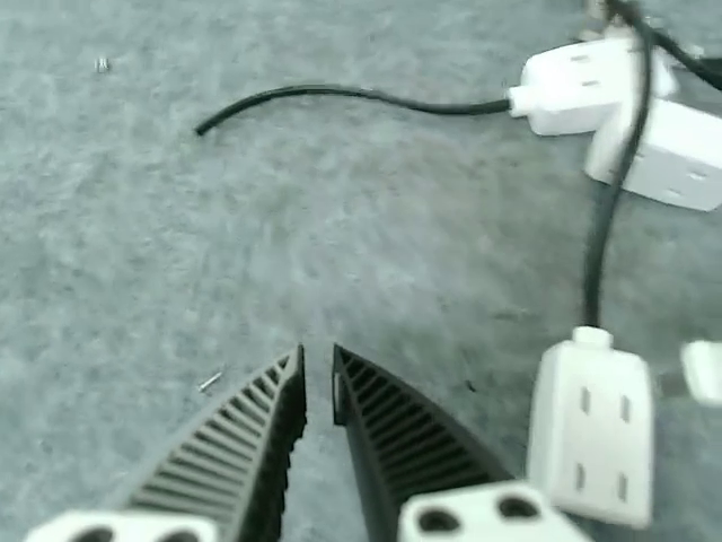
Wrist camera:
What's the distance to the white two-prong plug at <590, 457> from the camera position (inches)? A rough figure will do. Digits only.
6

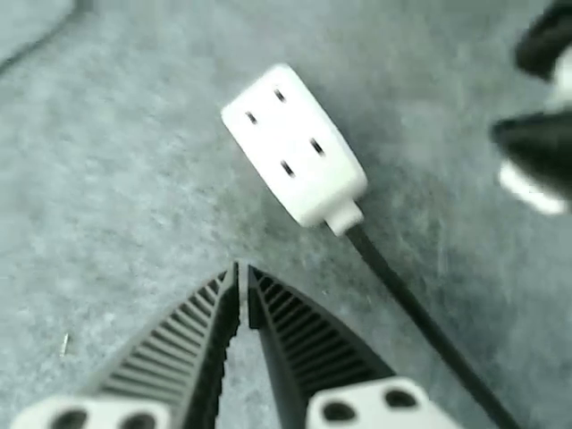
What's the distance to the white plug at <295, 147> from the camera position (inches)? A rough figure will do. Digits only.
5

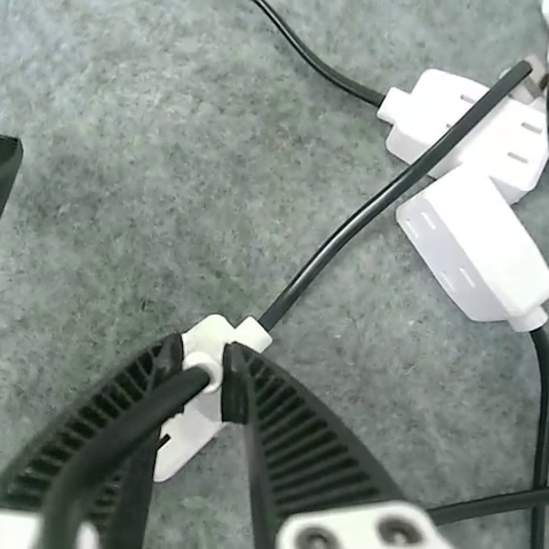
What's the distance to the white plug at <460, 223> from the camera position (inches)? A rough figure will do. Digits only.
6

